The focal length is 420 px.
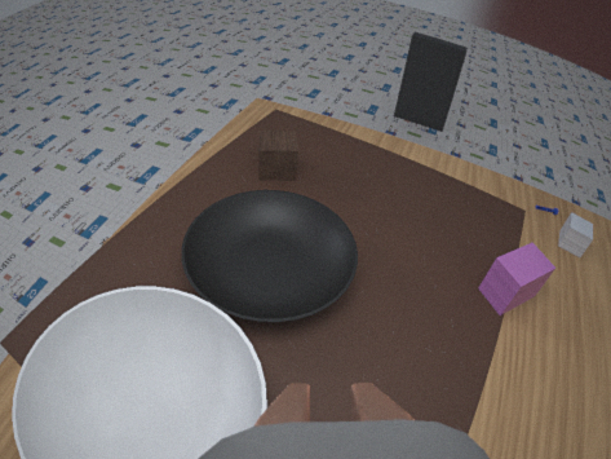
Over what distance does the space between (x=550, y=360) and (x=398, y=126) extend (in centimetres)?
184.4

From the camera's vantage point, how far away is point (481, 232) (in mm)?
516

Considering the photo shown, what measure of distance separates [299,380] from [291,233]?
0.175 m

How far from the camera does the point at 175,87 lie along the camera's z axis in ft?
7.258

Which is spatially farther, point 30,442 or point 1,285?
point 1,285

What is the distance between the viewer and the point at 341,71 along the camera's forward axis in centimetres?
252.2

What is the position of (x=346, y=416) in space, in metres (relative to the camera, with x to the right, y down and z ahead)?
(0.036, 0.158, 0.333)

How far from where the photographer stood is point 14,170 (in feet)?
5.298

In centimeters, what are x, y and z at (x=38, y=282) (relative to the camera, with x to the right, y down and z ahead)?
(-88.9, 16.6, 121.0)

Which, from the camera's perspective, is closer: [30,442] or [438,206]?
[30,442]

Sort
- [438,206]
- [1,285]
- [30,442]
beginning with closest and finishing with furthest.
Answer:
[30,442], [438,206], [1,285]

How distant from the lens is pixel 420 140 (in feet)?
6.621

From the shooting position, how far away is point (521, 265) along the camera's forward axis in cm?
40.8

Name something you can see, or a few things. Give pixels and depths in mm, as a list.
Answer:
- block [516,278]: 394 mm
- bowl [269,255]: 450 mm
- bolt [548,210]: 562 mm
- cube [575,234]: 491 mm

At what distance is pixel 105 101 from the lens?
207.2 centimetres

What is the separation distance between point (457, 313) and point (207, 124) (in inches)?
68.69

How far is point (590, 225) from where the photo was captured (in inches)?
19.64

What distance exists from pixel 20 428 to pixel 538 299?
1.732 ft
